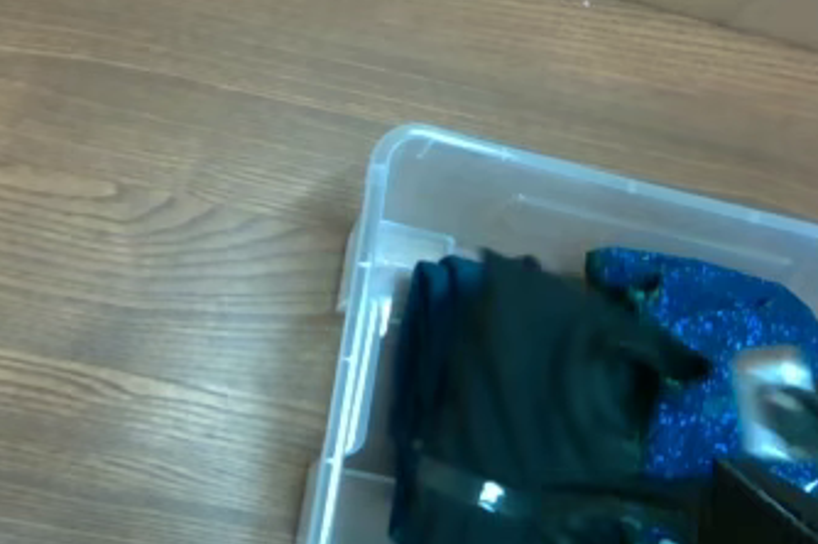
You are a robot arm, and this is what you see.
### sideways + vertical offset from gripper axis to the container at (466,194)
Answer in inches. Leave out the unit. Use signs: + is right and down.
[3.7, 5.5]

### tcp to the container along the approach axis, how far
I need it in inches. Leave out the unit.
14.9

